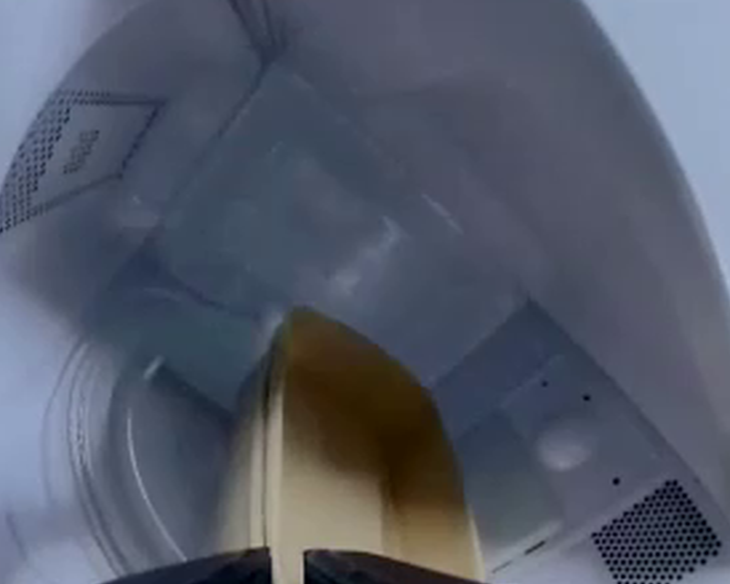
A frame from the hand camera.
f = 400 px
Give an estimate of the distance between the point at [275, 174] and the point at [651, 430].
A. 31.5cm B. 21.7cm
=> A
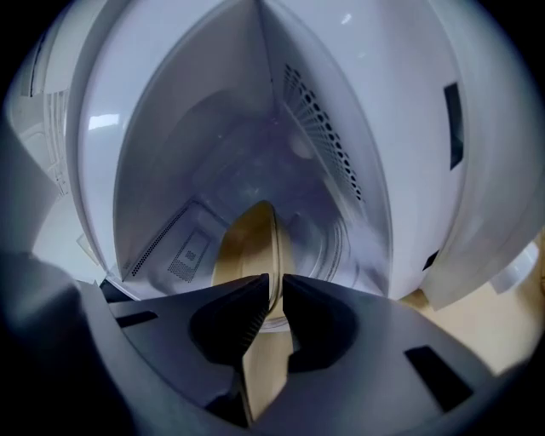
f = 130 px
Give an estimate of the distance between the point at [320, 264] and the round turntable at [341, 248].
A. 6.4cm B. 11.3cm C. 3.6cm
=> C
